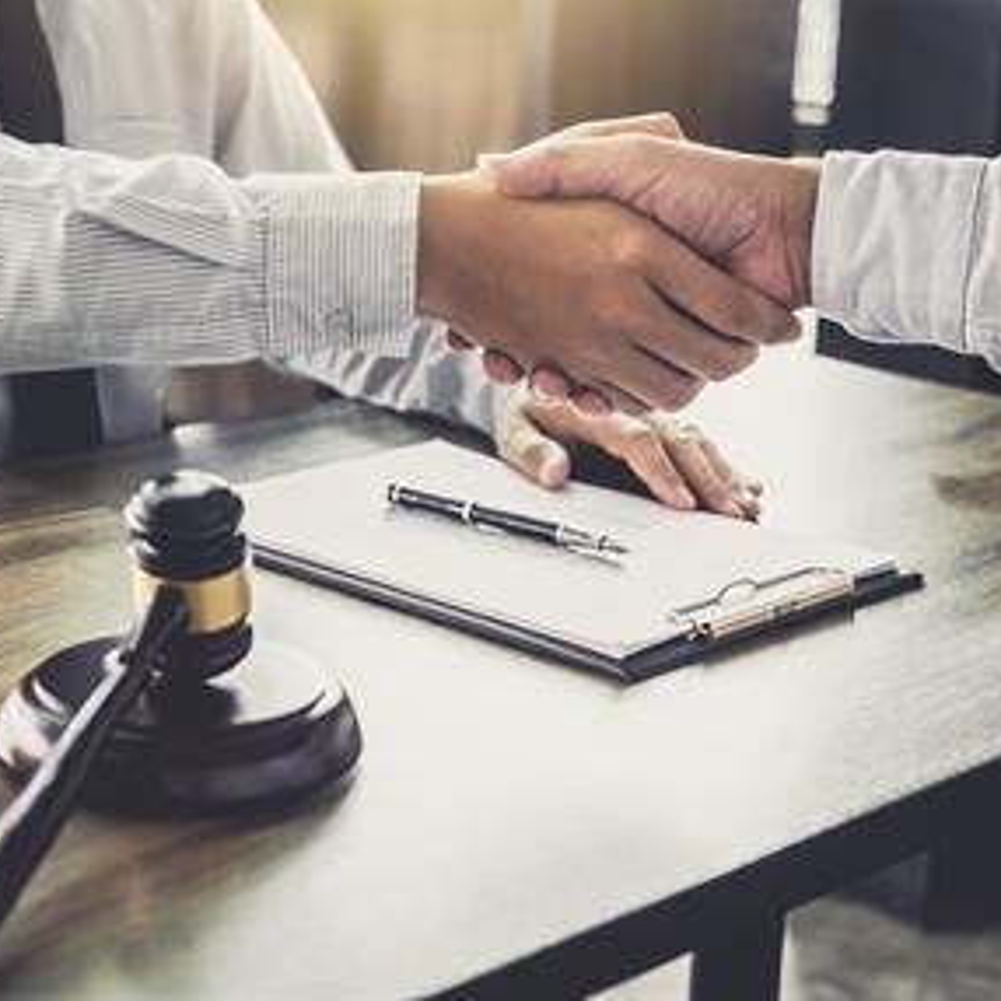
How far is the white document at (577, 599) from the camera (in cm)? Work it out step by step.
Edge pixels: (242, 491), (916, 582)
Real size ~ 32.7 cm
Size in pixels = sqrt((916 - 242)**2 + (582 - 491)**2) = 680 px
Focal length ~ 2340 px
Distance = focal length * real size / size in pixels = 2340 * 32.7 / 680 = 112.5 cm
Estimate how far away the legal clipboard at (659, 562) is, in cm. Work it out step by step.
Edge pixels: (243, 489), (920, 583)
Real size ~ 32.9 cm
Size in pixels = sqrt((920 - 243)**2 + (583 - 489)**2) = 683 px
Distance = focal length * real size / size in pixels = 2340 * 32.9 / 683 = 112.7 cm
